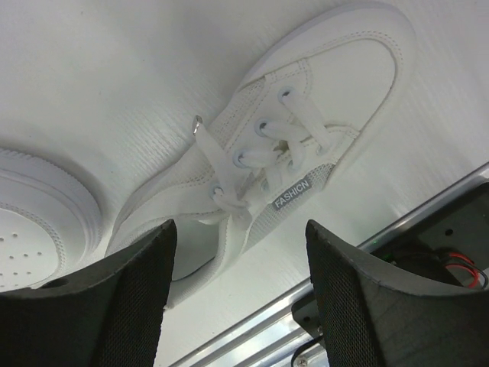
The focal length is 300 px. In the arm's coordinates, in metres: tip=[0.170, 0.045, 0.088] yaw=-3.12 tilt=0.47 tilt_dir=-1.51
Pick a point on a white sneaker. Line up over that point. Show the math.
White sneaker: pixel (325, 88)
Where the gripper would land: (241, 169)
Offset right in the picture: about 0.052 m
Offset up in the picture: about 0.061 m
Picture right, in the arm's axes = (cos(yaw), sin(yaw)) = (cos(-3.12), sin(-3.12)) = (-1.000, -0.022)
Picture up, in the arm's axes = (-sin(yaw), cos(yaw)) = (0.022, -1.000)
Move = offset right * picture right + offset up * picture up = 0.052 * (-1.000, -0.022) + 0.061 * (0.022, -1.000) = (-0.051, -0.062) m
New position = tip + move = (0.170, 0.045) + (-0.051, -0.062) = (0.119, -0.017) m
Distance to move = sqrt((-0.051)^2 + (-0.062)^2) = 0.080 m
Already lined up (within 0.02 m)? 0.080 >= 0.02, so no
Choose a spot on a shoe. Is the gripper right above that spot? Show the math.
Shoe: pixel (50, 214)
Where the gripper would land: (241, 169)
Offset right in the picture: about -0.125 m
Offset up in the picture: about -0.016 m
Picture right, in the arm's axes = (cos(yaw), sin(yaw)) = (cos(-3.12), sin(-3.12)) = (-1.000, -0.022)
Picture up, in the arm's axes = (-sin(yaw), cos(yaw)) = (0.022, -1.000)
Move = offset right * picture right + offset up * picture up = -0.125 * (-1.000, -0.022) + (-0.016) * (0.022, -1.000) = (0.125, 0.019) m
New position = tip + move = (0.170, 0.045) + (0.125, 0.019) = (0.295, 0.064) m
Distance to move = sqrt(0.125^2 + 0.019^2) = 0.126 m
Lined up (within 0.02 m)? 0.126 >= 0.02, so no
